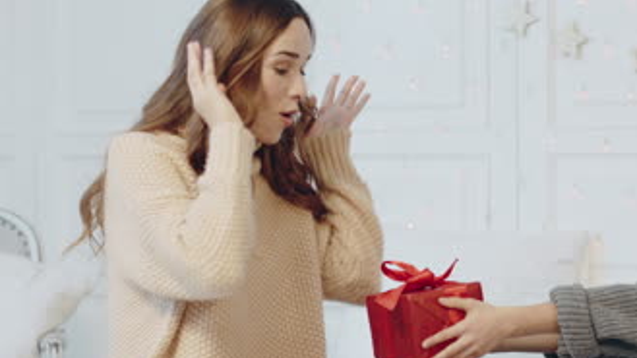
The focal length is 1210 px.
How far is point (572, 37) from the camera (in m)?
3.281
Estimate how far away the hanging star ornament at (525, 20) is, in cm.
331.2
